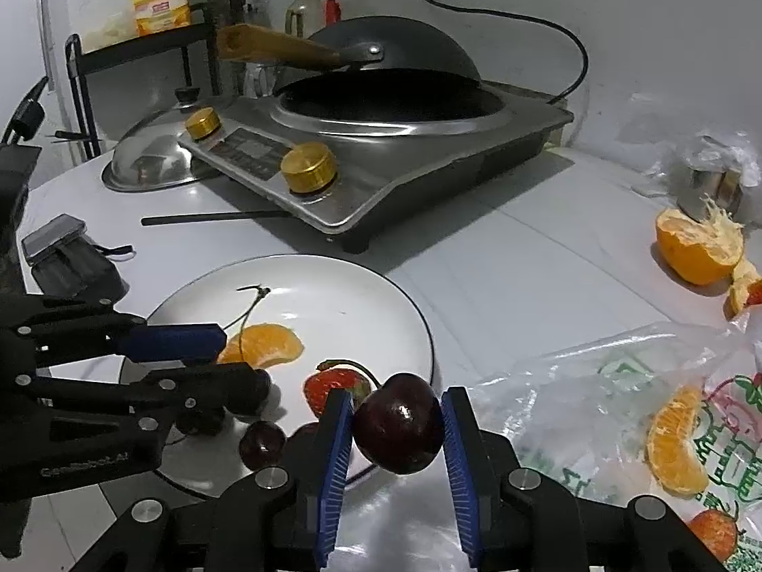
Input: width check, the dark cherry at pixel 400,433 vs 0.013 m: is it wider
Write 1 for yes and 0 for no.
Output: 1
Input: how far away is the dark cherry at pixel 400,433 from the camera in this shot
Output: 0.106 m.
